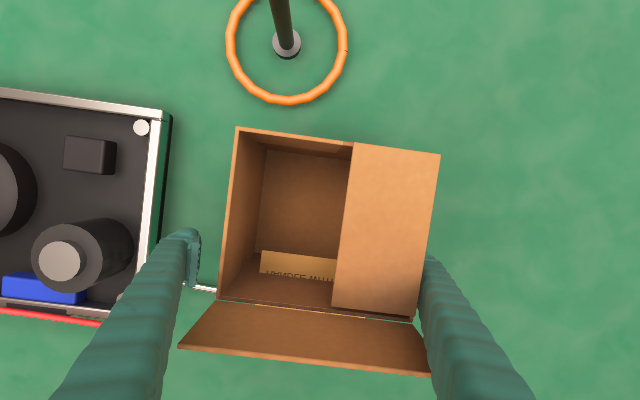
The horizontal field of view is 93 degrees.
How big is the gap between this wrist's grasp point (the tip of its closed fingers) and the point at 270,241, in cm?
5.8

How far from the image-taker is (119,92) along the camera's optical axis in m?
0.325

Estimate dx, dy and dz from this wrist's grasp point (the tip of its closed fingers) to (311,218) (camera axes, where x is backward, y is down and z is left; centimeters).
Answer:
(-4.0, -3.9, -0.7)

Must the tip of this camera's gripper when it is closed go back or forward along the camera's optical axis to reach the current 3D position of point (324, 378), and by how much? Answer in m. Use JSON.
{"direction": "forward", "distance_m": 0.056}

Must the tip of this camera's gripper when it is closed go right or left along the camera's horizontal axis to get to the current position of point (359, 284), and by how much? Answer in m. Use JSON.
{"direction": "right", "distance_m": 0.043}

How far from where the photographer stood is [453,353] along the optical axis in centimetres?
11.3

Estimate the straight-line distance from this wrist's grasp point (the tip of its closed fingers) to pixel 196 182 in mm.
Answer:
148

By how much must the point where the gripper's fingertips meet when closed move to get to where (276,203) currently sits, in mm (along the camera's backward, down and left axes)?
(-38, -56, 32)

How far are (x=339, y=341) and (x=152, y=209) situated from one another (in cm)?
23.6

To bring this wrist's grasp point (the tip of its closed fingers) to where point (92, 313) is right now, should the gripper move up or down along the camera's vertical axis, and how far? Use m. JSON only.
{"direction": "down", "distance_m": 0.057}

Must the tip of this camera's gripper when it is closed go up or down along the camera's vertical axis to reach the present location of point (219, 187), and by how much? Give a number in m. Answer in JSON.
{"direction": "up", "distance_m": 0.074}

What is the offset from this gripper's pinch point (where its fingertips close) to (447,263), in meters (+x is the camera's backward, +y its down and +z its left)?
(-0.050, 0.013, -0.162)

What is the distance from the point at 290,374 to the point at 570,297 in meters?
0.337

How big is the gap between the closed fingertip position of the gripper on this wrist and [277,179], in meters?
0.095

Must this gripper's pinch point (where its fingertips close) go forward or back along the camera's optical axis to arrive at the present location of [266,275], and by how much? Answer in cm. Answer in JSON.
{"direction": "back", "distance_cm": 3.1}

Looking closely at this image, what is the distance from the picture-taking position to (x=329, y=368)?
1.154ft

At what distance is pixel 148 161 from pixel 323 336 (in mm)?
244

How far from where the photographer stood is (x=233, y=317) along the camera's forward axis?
0.615ft

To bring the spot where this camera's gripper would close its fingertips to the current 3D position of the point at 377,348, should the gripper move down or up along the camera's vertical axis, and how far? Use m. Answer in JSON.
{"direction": "down", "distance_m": 0.025}

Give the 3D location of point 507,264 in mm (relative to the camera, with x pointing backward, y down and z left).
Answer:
(-349, 74, -215)
